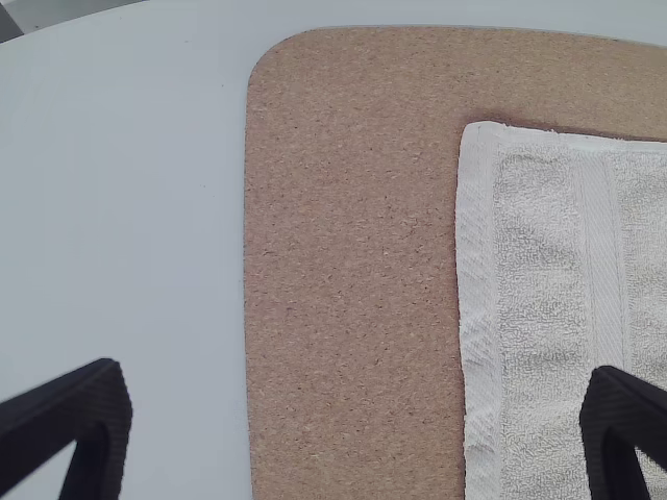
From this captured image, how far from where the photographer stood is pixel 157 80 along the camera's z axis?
288mm

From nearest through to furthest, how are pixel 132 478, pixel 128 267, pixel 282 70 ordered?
pixel 132 478 → pixel 128 267 → pixel 282 70

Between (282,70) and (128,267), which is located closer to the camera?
(128,267)

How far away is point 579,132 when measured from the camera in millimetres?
281

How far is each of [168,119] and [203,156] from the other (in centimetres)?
3.3

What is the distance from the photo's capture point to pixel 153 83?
288mm

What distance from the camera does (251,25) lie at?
296mm

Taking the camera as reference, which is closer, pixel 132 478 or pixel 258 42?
pixel 132 478

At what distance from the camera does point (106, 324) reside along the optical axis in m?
0.257

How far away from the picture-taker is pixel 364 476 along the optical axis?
0.240 metres

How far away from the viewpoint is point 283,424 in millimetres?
246

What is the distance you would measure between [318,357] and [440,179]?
102mm

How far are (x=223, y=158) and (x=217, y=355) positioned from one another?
0.097 metres

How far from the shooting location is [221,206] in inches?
10.66

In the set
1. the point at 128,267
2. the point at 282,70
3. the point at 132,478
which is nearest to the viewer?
the point at 132,478

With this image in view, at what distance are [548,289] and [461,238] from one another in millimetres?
49

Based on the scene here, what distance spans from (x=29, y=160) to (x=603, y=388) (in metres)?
0.311

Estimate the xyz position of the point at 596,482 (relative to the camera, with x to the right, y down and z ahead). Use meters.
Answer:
(0.043, 0.040, 0.089)

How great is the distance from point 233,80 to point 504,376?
0.203 m

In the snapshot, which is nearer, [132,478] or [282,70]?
[132,478]

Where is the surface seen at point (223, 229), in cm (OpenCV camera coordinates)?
(-6.5, -1.5, 26.8)

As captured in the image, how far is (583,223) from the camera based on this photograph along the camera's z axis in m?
0.268

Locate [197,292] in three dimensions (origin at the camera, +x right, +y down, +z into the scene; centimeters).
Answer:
(-7.6, 1.5, 26.1)
